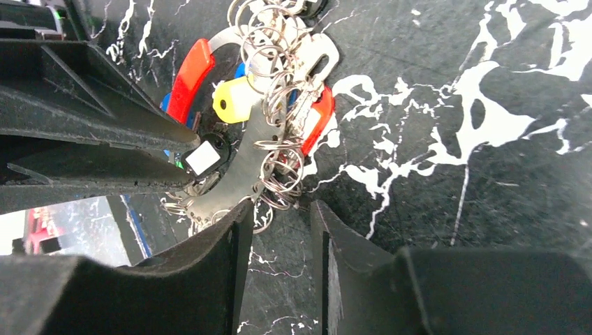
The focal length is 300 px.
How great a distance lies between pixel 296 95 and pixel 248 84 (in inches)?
0.98

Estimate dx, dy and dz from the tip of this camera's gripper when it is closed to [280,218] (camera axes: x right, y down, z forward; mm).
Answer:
(-1, 10, 23)

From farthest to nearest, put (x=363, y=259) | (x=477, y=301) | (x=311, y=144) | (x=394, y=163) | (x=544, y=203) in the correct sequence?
1. (x=311, y=144)
2. (x=394, y=163)
3. (x=544, y=203)
4. (x=363, y=259)
5. (x=477, y=301)

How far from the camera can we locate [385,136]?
0.409 ft

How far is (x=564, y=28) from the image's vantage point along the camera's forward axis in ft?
0.279

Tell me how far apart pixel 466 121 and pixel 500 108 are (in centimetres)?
1.1

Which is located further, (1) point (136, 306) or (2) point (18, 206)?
(2) point (18, 206)

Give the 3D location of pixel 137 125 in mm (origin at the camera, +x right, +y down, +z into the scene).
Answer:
(-71, -20, 134)

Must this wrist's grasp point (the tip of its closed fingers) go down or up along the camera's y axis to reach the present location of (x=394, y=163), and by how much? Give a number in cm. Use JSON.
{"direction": "up", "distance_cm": 2.0}

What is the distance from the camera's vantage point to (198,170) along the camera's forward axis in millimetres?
203

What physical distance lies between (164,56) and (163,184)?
124mm

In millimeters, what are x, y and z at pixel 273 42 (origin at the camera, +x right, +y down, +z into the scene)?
(-11, -63, 149)

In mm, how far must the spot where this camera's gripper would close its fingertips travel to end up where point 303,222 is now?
20

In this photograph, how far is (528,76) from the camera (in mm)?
92

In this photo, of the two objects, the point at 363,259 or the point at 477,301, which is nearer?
the point at 477,301

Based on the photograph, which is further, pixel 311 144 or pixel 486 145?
pixel 311 144

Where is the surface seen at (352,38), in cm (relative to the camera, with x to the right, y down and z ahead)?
(2.4, -5.6, 12.7)

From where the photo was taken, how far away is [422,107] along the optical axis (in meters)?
0.113

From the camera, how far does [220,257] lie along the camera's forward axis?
83mm

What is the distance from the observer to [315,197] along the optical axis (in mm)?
154

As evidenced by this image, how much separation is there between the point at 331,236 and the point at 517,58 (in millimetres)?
80

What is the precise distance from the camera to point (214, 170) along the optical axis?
20.0 centimetres

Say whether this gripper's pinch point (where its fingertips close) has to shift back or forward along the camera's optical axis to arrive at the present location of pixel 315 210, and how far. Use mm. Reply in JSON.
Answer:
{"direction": "back", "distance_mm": 26}

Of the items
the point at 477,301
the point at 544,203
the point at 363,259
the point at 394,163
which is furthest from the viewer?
the point at 394,163

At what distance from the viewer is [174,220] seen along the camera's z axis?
0.258m
